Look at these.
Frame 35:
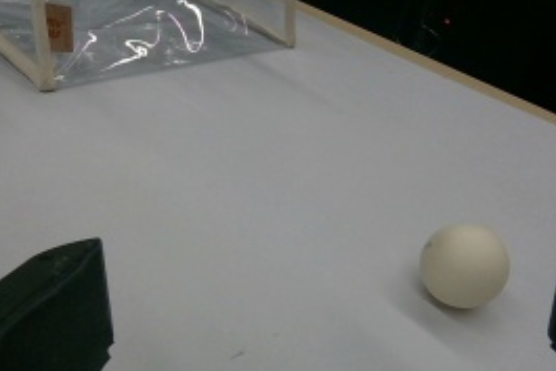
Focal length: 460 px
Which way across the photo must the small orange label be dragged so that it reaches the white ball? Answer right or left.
Right.
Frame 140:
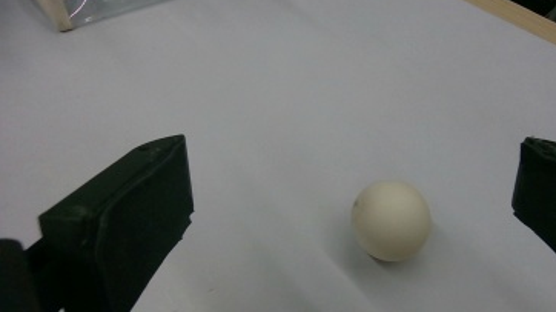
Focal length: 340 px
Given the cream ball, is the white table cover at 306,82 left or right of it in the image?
Left.
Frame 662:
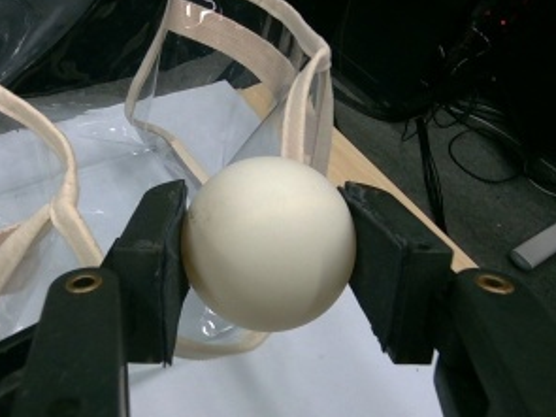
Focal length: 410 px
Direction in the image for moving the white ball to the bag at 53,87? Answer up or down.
Up.
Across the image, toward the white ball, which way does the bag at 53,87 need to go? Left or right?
Right.
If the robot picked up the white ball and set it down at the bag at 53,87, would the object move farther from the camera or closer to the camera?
Farther.
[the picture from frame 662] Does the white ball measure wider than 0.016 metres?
Yes.
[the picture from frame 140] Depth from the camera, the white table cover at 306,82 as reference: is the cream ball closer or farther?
Closer.
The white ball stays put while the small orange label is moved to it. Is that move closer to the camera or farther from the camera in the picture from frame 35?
Closer.
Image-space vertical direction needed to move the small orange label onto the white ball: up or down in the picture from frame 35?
Down.
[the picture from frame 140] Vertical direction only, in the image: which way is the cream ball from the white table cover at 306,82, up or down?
Down.
